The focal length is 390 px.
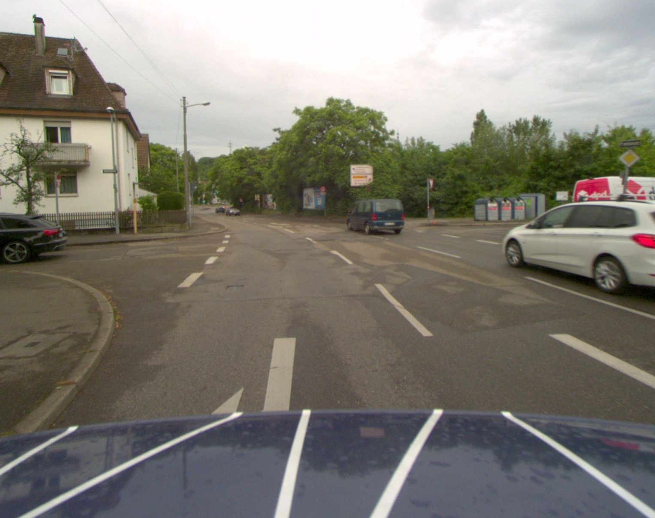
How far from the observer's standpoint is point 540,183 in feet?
106

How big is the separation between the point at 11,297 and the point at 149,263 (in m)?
4.63

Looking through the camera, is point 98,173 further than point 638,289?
Yes

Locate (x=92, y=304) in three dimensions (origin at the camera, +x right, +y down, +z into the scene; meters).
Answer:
(-3.98, 0.76, 6.51)

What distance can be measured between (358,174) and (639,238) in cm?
2741

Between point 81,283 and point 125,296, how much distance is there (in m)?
2.14

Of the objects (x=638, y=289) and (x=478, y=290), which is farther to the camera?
(x=478, y=290)

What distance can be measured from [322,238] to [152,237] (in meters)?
8.24

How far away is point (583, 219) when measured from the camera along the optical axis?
7.72m

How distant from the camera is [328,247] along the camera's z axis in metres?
15.4

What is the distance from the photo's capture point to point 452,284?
27.8 ft

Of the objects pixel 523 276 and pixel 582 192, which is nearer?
pixel 523 276

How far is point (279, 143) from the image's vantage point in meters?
44.5

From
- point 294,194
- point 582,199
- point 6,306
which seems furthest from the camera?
point 294,194

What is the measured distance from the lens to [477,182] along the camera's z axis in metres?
36.9

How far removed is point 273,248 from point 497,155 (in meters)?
29.8

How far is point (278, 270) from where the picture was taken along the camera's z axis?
1019 centimetres

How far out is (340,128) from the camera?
32870mm

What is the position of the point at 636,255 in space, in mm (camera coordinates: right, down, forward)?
(4784, -94, 6335)

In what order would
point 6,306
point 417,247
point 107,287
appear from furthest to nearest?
point 417,247
point 107,287
point 6,306

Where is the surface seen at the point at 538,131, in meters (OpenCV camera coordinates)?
(19.74, -12.11, 36.54)

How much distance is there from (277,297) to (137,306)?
2490 mm

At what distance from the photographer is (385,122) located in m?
33.5
